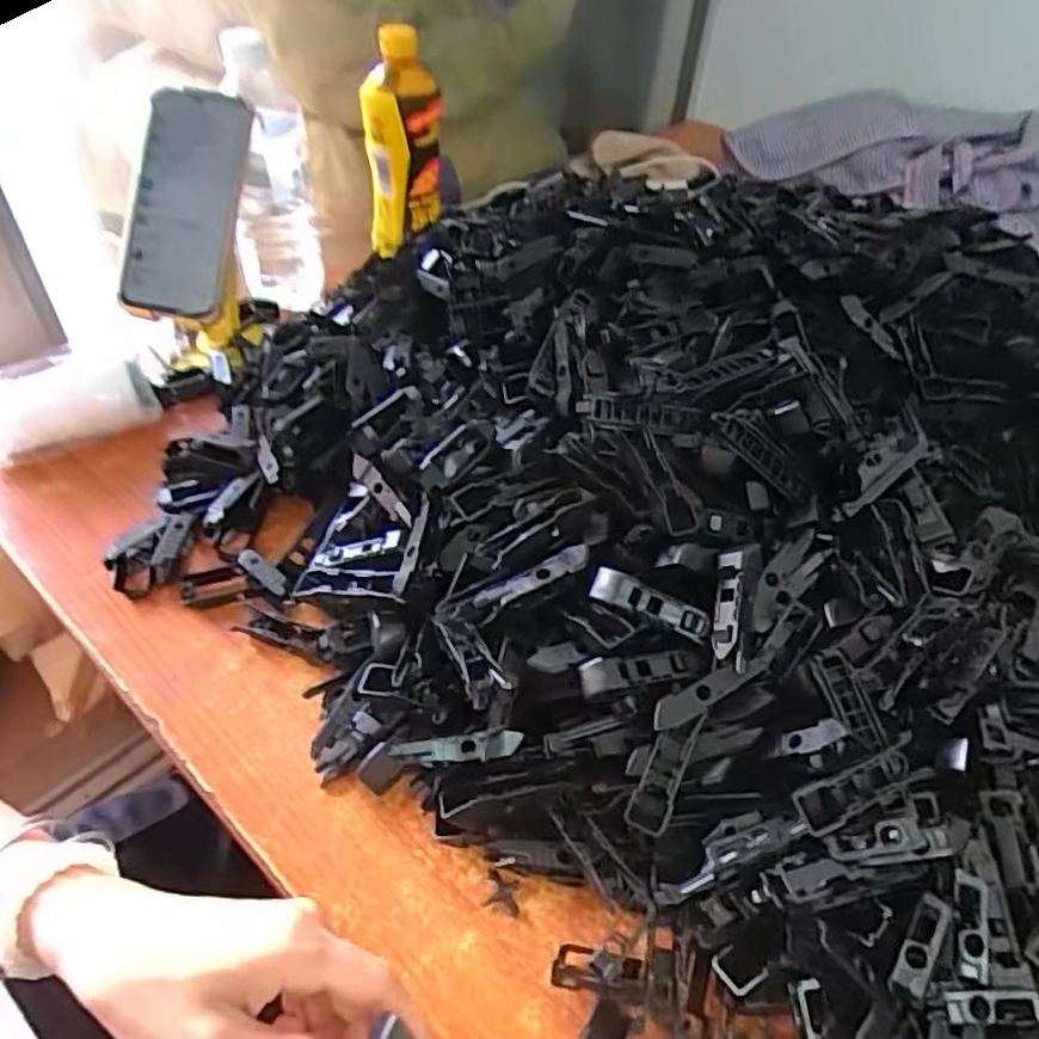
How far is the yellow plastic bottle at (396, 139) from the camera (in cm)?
69.4
